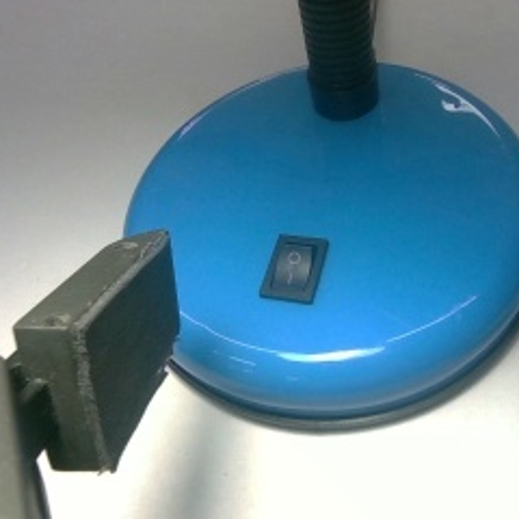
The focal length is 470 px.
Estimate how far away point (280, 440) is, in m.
0.133
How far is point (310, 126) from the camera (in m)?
0.168
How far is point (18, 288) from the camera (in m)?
0.175
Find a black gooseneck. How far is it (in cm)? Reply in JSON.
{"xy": [336, 55], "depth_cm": 15.1}
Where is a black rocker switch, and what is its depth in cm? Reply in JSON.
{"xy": [295, 267], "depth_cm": 13.5}
